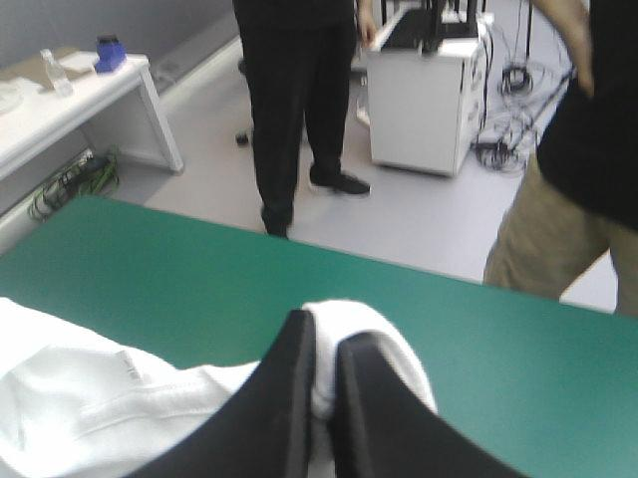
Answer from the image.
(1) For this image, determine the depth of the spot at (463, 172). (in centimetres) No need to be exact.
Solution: 226 centimetres.
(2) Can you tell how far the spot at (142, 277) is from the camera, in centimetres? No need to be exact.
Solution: 79 centimetres.
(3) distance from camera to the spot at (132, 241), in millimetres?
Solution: 864 millimetres.
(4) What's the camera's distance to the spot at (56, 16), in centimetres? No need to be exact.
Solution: 245 centimetres.
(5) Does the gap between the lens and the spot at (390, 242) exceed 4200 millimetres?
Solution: Nope.
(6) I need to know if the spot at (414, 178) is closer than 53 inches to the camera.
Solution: Nope.
